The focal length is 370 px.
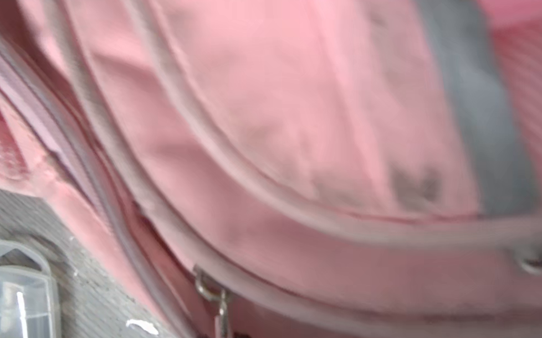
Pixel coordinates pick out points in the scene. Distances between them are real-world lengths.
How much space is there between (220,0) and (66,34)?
4.1cm

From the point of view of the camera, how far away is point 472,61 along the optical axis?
7.1 centimetres

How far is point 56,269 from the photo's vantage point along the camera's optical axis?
0.180 metres

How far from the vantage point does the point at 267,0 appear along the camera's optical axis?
2.90 inches

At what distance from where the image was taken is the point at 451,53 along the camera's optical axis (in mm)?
71

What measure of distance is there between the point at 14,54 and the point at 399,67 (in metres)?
0.100

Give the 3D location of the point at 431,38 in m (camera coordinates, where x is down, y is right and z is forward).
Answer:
(-0.023, 0.029, 0.071)

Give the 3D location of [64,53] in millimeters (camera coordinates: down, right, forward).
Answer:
(-27, -52, 86)

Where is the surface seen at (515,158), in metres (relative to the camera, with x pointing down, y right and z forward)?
(-0.002, 0.044, 0.075)

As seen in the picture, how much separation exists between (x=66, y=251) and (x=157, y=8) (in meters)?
0.148

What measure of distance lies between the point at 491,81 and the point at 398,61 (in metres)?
0.016

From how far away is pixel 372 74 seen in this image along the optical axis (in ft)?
0.242

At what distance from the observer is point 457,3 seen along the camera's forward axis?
7.0 centimetres

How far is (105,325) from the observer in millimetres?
179

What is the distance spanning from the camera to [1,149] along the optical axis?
112 mm

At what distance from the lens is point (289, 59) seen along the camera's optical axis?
2.99 inches

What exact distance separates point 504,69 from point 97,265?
0.582 ft
